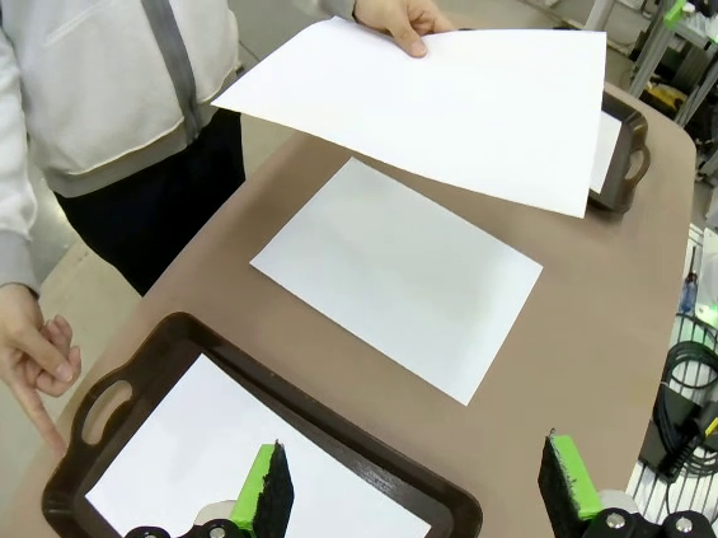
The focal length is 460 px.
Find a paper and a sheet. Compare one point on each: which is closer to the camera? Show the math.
Paper: at (493, 115), depth ≈ 33.9 cm
Sheet: at (406, 274), depth ≈ 53.8 cm
Depths: 33.9 < 53.8
Closer to the camera: paper
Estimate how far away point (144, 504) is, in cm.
38.3
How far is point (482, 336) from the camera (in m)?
0.516
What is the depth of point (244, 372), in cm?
45.5
